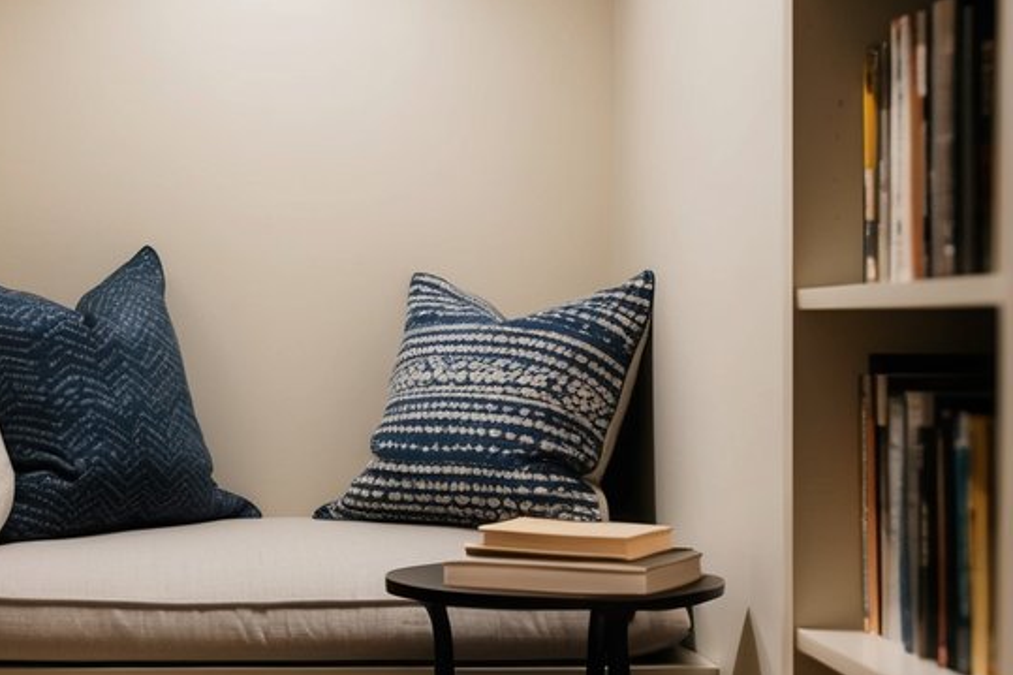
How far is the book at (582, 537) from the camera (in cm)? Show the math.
Edge pixels: (477, 536), (675, 545)
True span: about 23.8 cm
Span in the image = sqrt((675 - 477)^2 + (545 - 536)^2) = 198 px
Focal length: about 2100 px
Distance from the camera = focal length * true span / span in the image = 2100 * 23.8 / 198 = 252.4 cm
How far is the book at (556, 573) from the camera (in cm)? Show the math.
Edge pixels: (442, 580), (702, 572)
True span: about 31.0 cm
Span in the image = sqrt((702 - 442)^2 + (580 - 572)^2) = 260 px
Distance from the camera = focal length * true span / span in the image = 2100 * 31.0 / 260 = 250.4 cm
